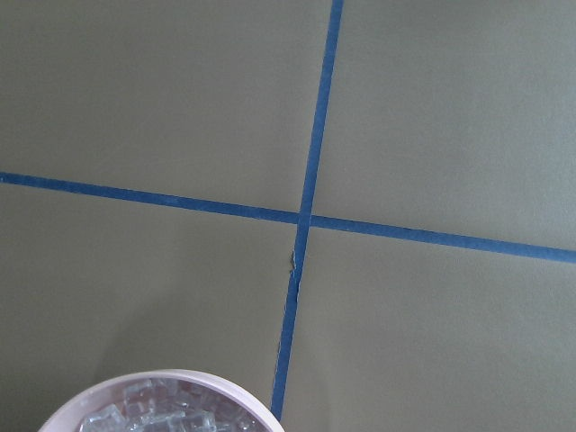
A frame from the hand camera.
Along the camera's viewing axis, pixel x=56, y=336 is 37.4 centimetres out.
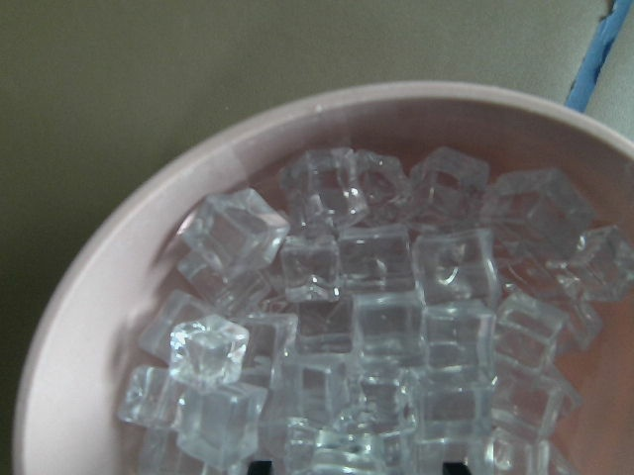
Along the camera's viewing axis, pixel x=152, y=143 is 19.6 centimetres out.
